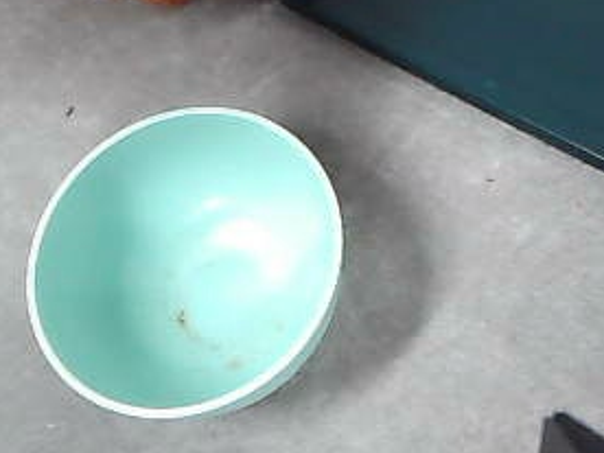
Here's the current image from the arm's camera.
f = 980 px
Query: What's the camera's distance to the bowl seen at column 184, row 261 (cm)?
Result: about 40.8 cm
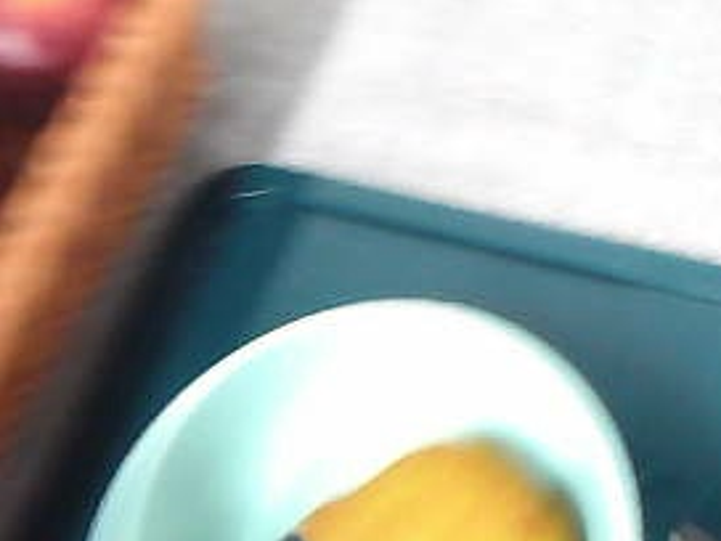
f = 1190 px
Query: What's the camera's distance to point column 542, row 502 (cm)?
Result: about 27.0 cm
